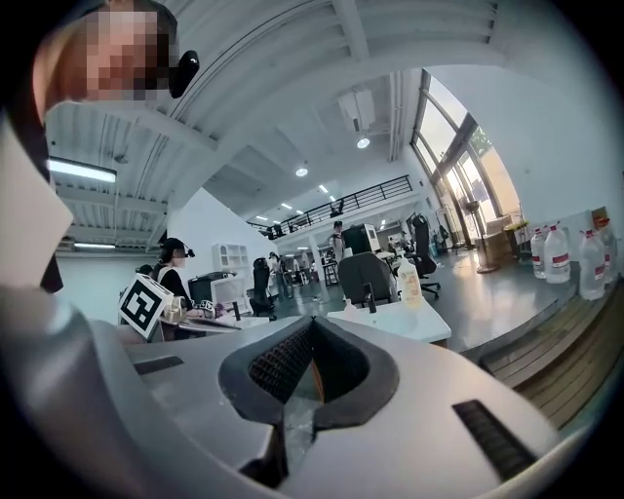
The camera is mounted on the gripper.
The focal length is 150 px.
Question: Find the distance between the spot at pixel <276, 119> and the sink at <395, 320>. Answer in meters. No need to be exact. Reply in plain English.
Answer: Just about 2.0 m.

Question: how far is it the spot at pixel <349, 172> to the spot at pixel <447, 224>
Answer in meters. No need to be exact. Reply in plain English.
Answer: Looks like 4.7 m.

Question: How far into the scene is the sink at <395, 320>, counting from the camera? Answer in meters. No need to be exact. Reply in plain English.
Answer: The camera is 0.6 m from the sink at <395, 320>.

